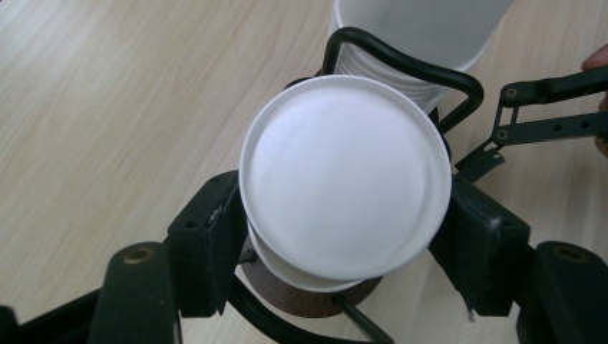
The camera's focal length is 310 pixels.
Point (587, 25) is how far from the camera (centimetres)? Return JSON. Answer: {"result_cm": 28.8}
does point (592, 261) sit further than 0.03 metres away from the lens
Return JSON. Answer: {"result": true}
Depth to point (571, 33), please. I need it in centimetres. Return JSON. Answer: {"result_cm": 28.5}
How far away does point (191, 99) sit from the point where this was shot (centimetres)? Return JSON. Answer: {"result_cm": 24.9}
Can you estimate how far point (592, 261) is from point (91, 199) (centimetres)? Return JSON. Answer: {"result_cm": 26.7}
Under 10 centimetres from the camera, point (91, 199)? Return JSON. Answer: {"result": false}
